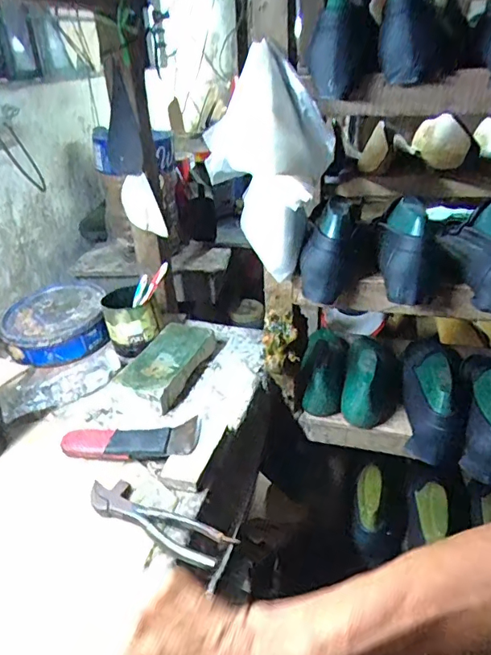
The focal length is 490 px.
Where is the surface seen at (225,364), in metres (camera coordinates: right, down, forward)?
(-0.032, 0.060, 0.785)

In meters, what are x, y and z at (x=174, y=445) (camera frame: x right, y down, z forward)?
(-0.089, 0.148, 0.613)

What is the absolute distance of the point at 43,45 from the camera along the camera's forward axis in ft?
3.767

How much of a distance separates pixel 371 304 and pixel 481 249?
0.500 feet

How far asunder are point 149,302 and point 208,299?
0.355 metres

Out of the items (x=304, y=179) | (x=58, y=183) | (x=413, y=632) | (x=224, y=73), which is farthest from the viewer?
(x=224, y=73)

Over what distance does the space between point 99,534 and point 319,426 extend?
0.395m

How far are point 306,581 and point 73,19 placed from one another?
1430 mm

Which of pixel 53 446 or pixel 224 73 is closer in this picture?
pixel 53 446

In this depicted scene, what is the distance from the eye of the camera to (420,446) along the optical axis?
0.737m

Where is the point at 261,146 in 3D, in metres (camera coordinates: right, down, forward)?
(0.018, -0.213, 0.574)

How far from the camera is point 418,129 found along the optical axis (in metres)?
0.958

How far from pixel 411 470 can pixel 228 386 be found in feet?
1.329

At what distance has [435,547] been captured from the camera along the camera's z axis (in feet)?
1.165

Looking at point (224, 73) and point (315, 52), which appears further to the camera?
point (224, 73)

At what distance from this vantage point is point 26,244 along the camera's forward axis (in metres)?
1.108

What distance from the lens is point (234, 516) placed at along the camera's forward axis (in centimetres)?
61.6

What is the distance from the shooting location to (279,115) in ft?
1.885

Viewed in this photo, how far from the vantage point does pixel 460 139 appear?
0.938 meters

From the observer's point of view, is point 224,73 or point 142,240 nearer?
point 142,240

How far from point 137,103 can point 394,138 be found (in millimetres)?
504

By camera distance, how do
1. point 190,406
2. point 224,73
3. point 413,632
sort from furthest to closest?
1. point 224,73
2. point 190,406
3. point 413,632

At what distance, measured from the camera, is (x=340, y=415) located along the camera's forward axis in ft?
2.621
